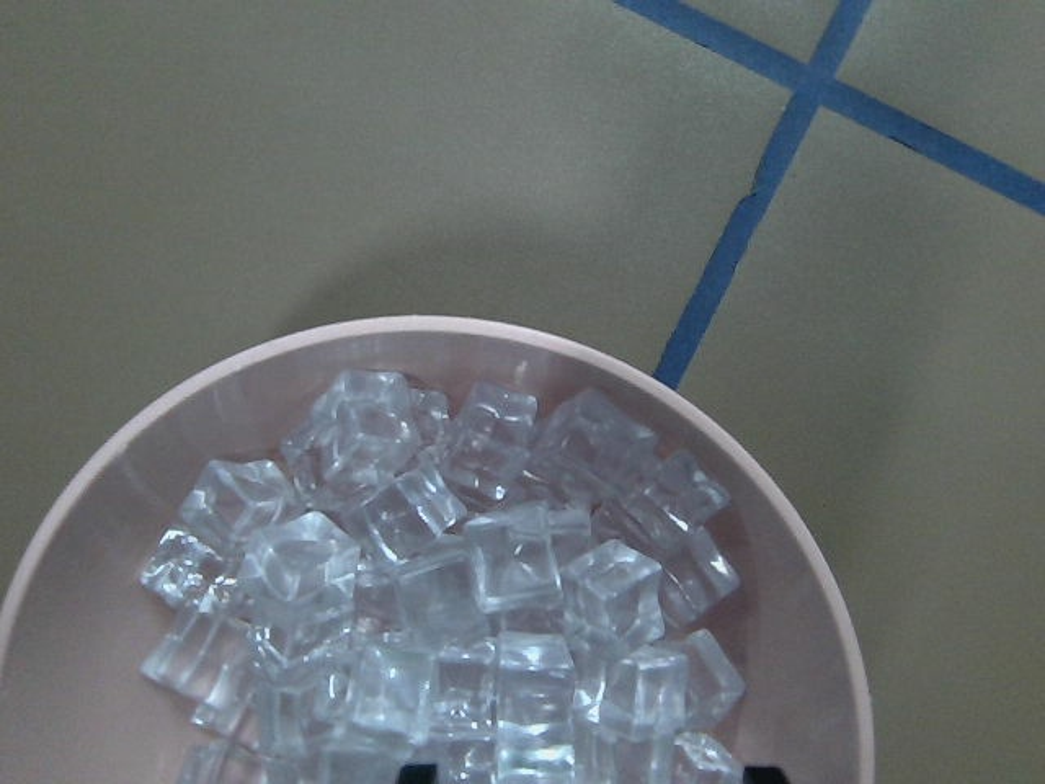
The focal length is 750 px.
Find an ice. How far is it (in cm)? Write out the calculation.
Pixel: (516, 572)
Endpoints: (503, 510), (520, 606)
Apparent size = sqrt((520 - 503)**2 + (606 - 510)**2) = 97 px
Actual size ~ 2.7 cm
Distance from the camera = focal length * actual size / apparent size = 750 * 2.7 / 97 = 20.9 cm
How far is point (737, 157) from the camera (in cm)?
26.3
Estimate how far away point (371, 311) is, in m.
0.27
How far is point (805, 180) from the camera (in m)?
0.26
